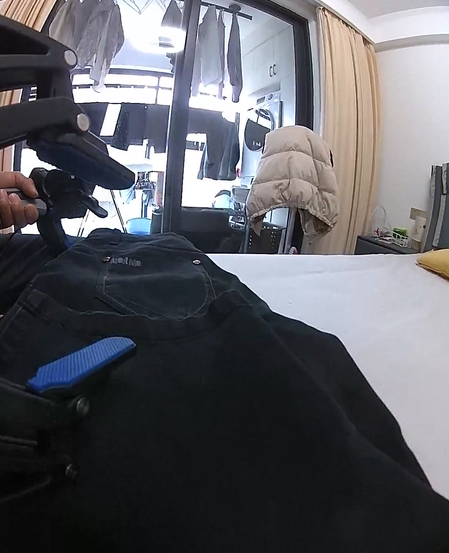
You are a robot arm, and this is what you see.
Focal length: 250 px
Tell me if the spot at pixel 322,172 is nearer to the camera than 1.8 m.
yes

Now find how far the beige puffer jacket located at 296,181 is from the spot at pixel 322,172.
0.21 m

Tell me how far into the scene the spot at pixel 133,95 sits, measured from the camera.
2.13 m

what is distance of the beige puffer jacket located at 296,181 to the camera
1.37 m

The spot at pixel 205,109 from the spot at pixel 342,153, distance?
1.71 m

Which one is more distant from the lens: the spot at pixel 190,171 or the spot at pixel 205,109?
the spot at pixel 190,171

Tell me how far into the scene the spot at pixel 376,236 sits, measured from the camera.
2.00 m

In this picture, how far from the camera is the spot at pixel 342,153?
1.60 m

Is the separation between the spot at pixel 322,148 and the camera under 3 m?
yes

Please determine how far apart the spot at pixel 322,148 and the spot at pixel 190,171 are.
2.01 m

